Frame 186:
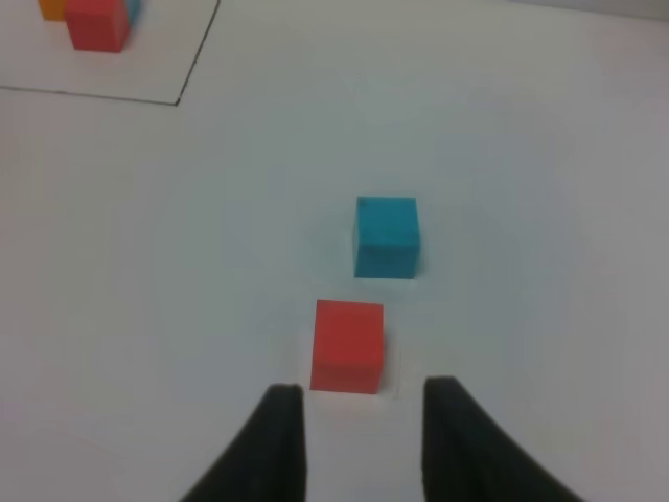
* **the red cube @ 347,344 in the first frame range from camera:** 0.36 m
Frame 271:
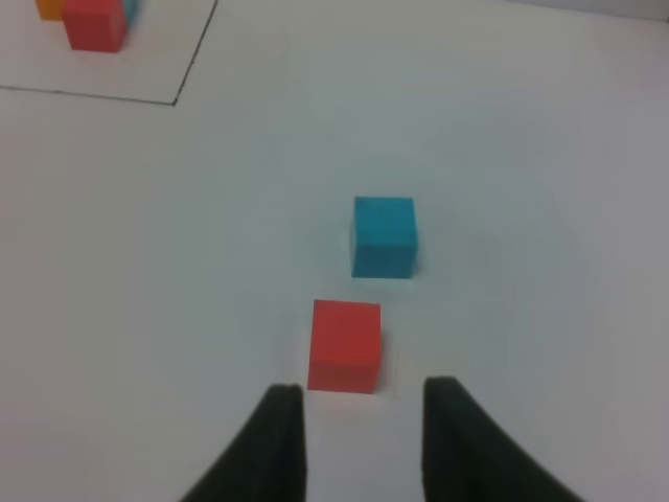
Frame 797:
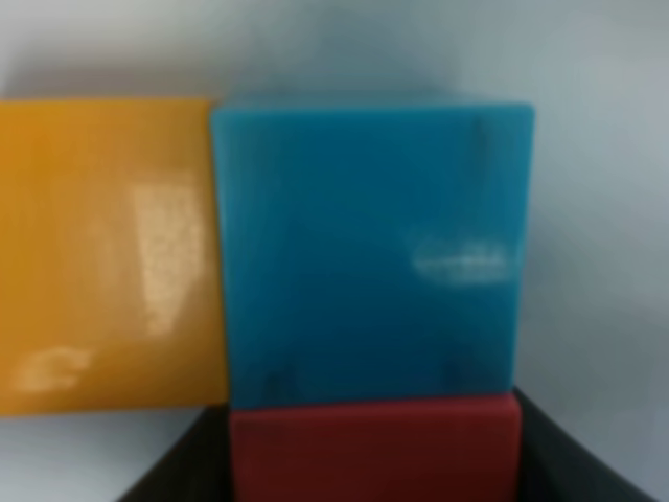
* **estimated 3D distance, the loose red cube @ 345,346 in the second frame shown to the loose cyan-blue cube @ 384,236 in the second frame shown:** 0.08 m
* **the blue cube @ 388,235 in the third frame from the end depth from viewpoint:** 0.41 m
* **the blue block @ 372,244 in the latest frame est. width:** 0.04 m
